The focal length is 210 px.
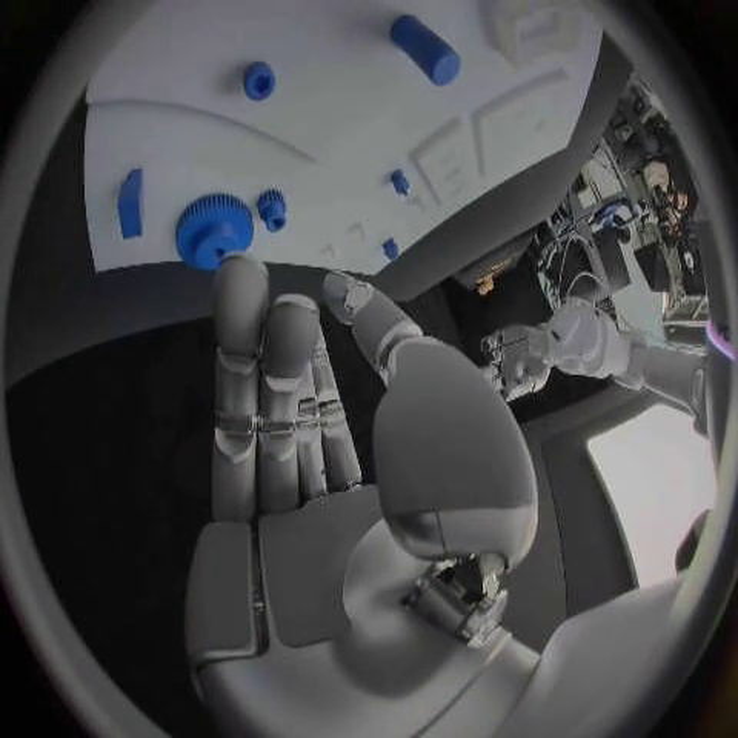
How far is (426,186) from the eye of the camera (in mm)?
192

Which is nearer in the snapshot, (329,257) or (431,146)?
(431,146)

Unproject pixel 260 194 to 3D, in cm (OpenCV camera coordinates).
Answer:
(-7.6, -10.4, 12.2)

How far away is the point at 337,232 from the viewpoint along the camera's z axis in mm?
212

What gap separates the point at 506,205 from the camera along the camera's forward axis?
0.301m

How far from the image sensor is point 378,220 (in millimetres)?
224

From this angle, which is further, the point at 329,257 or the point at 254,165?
the point at 329,257

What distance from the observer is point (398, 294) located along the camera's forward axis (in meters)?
0.618

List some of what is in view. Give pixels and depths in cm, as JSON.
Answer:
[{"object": "smaller gear", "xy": [271, 208], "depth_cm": 12.2}, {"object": "blue gear", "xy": [209, 231], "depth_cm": 10.6}]

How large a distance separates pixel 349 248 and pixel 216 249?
17.2cm

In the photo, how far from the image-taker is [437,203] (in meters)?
0.231

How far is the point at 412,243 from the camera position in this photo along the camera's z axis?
33.6 cm

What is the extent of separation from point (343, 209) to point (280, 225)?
0.243 ft

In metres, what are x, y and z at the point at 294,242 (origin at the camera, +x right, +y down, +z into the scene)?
(-0.071, -0.106, 0.193)

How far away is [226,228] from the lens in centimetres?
11.4

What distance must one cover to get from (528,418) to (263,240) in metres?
3.478

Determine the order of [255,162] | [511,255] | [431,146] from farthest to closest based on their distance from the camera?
[511,255], [431,146], [255,162]

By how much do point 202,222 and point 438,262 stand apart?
51.6 centimetres
